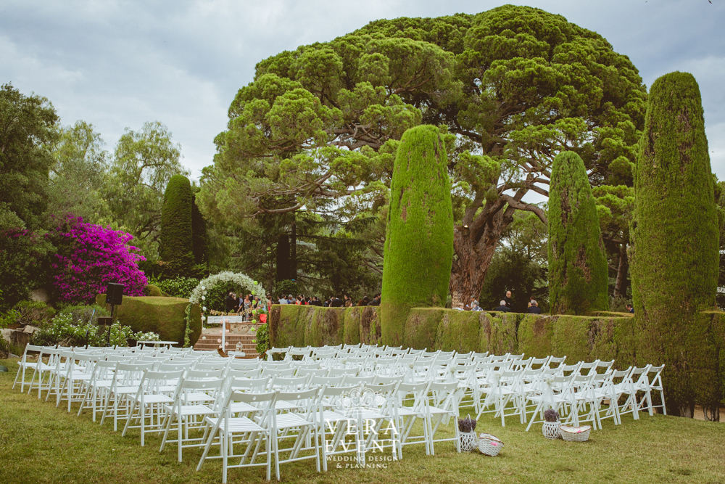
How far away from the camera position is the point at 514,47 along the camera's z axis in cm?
1989

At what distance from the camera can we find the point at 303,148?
20000 mm

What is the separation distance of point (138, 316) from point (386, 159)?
31.2ft

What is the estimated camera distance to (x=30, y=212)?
12125 mm

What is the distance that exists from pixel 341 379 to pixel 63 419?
3.03 metres

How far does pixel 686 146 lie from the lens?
23.6 feet

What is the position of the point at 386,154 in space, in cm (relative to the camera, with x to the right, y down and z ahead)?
(87, -313, 1766)

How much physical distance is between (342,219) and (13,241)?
1742 centimetres

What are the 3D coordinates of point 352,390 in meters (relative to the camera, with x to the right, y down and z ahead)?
(-0.09, 1.42, 4.75)

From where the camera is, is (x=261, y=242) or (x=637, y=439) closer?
(x=637, y=439)

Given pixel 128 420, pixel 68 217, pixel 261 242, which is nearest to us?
pixel 128 420

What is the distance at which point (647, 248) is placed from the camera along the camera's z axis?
285 inches

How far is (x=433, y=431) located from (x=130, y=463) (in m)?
2.51

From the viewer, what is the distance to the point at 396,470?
384 centimetres

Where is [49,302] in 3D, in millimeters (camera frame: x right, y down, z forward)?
(-8966, 1725, 14195)

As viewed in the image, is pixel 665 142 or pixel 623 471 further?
pixel 665 142

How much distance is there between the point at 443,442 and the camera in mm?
4945

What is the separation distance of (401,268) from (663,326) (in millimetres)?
5824

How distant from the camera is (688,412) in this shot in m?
6.41

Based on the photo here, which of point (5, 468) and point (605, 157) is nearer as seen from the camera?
point (5, 468)

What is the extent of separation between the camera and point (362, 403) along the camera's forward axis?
4895 millimetres

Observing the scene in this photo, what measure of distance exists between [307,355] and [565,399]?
4079mm

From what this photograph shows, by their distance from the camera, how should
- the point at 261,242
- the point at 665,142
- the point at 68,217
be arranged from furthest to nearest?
the point at 261,242, the point at 68,217, the point at 665,142
